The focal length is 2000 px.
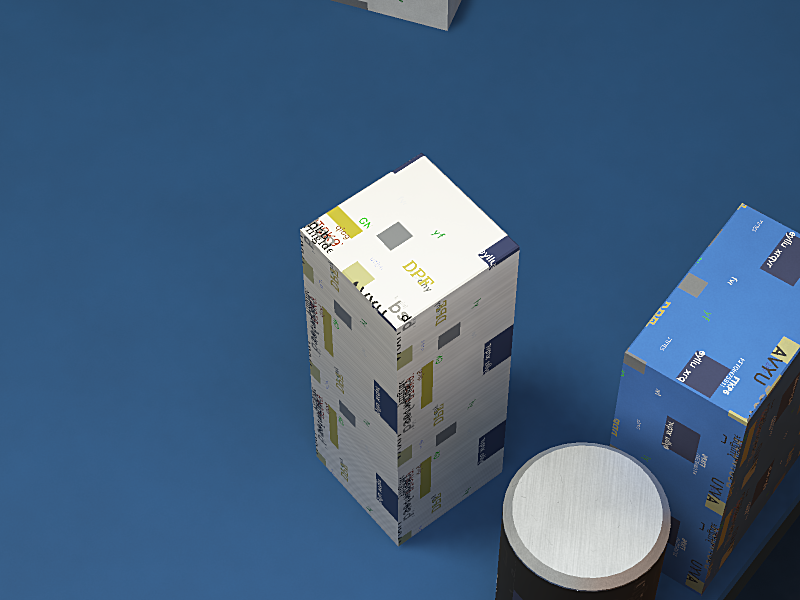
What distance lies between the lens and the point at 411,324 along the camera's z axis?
83.8 centimetres

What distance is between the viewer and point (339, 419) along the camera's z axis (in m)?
0.957

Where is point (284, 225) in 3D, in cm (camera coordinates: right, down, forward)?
(-6.4, -4.1, 110.5)

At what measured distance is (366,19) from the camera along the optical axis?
1192 millimetres

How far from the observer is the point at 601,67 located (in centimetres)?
117.0

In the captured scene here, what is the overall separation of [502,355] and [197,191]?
27.0 centimetres

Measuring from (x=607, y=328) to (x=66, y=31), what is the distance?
375 millimetres

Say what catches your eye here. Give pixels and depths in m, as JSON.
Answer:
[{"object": "box", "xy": [718, 392], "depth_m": 0.848}]

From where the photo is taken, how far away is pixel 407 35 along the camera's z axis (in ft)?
3.887

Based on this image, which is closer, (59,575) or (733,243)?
(733,243)

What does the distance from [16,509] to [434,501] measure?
211 millimetres

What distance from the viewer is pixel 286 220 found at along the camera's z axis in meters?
1.107

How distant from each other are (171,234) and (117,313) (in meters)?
0.059

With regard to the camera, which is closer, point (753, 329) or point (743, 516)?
point (753, 329)

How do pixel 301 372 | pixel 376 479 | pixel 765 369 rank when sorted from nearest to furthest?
pixel 765 369 < pixel 376 479 < pixel 301 372

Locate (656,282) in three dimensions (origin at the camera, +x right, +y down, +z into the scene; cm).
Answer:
(13.9, -0.9, 108.2)

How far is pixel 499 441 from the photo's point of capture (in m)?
0.985

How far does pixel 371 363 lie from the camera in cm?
87.9
